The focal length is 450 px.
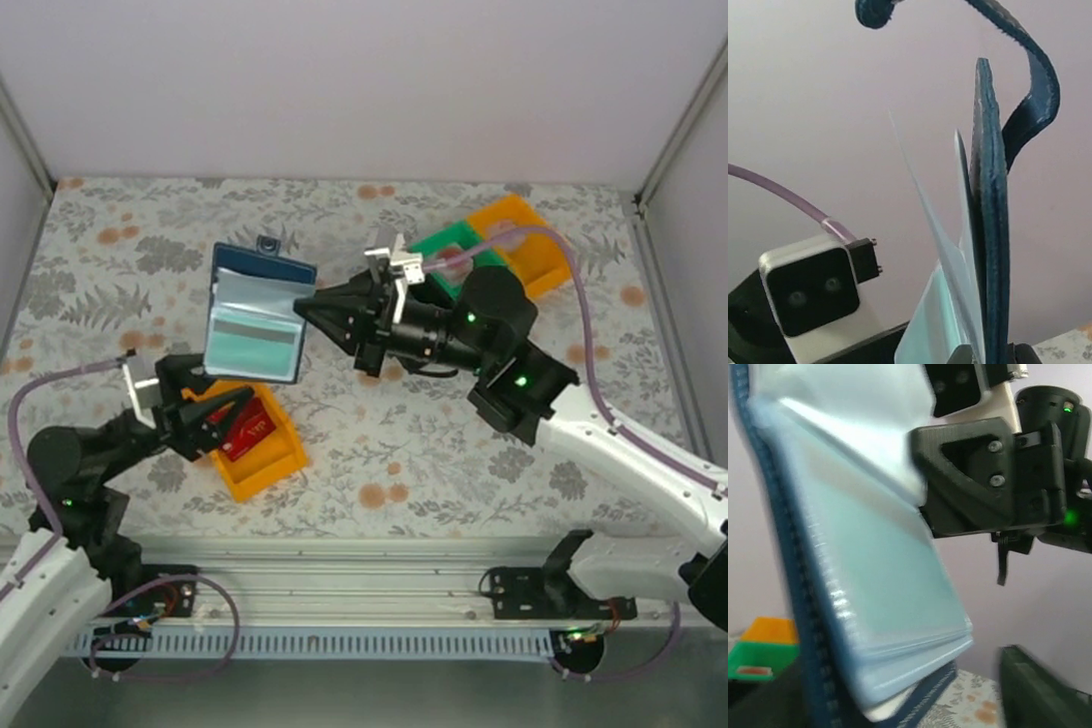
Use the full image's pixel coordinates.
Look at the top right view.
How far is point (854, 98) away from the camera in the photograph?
0.622 m

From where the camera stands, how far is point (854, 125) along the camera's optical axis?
2.069ft

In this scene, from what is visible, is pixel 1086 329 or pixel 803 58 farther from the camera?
pixel 1086 329

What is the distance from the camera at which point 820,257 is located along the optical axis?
9.15 inches

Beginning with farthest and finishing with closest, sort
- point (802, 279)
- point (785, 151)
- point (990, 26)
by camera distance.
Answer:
point (785, 151), point (990, 26), point (802, 279)

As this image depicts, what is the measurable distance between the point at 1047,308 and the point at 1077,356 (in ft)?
0.356

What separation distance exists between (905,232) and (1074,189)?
0.265 m

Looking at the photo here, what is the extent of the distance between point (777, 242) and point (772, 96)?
0.203 metres

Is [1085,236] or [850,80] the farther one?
[1085,236]

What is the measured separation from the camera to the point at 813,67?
0.612 m

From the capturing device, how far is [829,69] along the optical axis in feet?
2.009

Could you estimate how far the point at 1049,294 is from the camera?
695mm

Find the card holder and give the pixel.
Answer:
(993, 217)

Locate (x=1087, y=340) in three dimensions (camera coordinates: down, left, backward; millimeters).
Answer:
(240, -267, -622)

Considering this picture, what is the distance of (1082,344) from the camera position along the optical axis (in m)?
0.621

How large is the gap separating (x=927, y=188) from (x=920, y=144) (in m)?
0.065

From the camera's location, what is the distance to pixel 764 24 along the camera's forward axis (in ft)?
1.968

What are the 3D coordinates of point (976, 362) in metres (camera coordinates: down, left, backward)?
(0.034, -0.012, -0.080)
